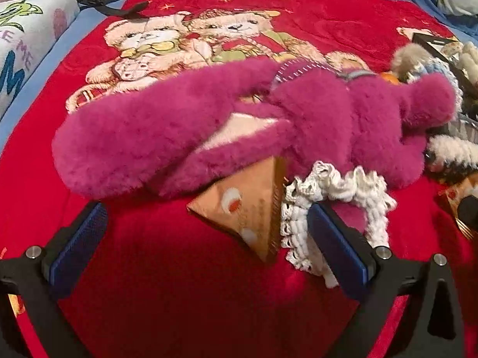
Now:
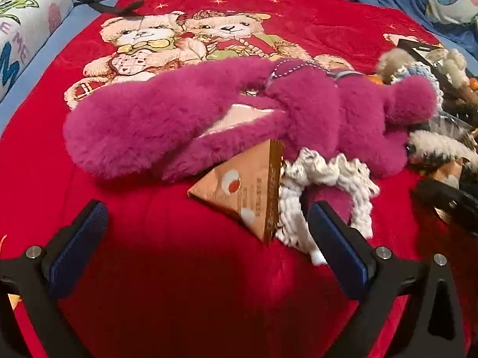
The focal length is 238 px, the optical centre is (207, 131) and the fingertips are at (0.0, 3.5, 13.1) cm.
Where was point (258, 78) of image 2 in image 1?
[261, 82]
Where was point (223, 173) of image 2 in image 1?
[223, 191]
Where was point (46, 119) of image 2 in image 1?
[48, 127]
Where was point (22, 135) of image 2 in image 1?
[24, 145]
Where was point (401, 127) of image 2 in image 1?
[419, 132]
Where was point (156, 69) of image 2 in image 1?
[159, 74]
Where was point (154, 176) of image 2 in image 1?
[151, 191]
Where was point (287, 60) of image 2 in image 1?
[293, 61]
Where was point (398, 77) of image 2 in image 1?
[415, 75]
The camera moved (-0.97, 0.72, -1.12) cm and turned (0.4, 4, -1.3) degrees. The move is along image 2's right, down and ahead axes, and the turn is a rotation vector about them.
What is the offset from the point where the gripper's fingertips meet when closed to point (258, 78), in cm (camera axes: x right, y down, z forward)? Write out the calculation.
In image 1: (261, 82)
Lens distortion: small
With the camera's turn undone = (261, 82) rotated by (-0.4, -4, 1.3) degrees = (245, 85)
Shift in x = 245 - 258 = -13 px
Pixels from centre = 245 - 207 = 38 px
Depth = (focal length * move right - pixels from centre * move ahead) / shift = (238 * (-0.97) - 38 * (-1.12)) / (-13) = (-230.86 - (-42.56)) / (-13) = -188.3 / (-13) = 14.5 cm
Right of the camera ≈ 3.2 cm
Down from the camera ≈ -3.4 cm
From the fingertips = (right, down, depth) - fingertips = (3.2, -3.4, 14.5) - (0.0, 3.5, 13.1) = (3.2, -6.9, 1.4) cm
If I closed now, would that point be between the fingertips? no
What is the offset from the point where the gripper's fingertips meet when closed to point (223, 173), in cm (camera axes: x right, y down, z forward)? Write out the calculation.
In image 1: (223, 191)
Lens distortion: small
With the camera's turn undone = (223, 191) rotated by (-0.4, -4, 1.3) degrees = (205, 193)
Shift in y = 193 - 173 = 20 px
Pixels from centre = 193 - 131 = 62 px
Depth = (focal length * move down - pixels from centre * move ahead) / shift = (238 * 0.72 - 62 * (-1.12)) / 20 = (171.36 - (-69.44)) / 20 = 240.8 / 20 = 12.0 cm
Right of the camera = (x - centre x) * depth / focal length = (223 - 207) * 12.0 / 238 = 0.8 cm
Down from the camera = (y - centre y) * depth / focal length = (173 - 131) * 12.0 / 238 = 2.1 cm
From the fingertips = (right, down, depth) - fingertips = (0.8, 2.1, 12.0) - (0.0, 3.5, 13.1) = (0.8, -1.4, -1.1) cm
If I closed now, would that point be between the fingertips? maybe
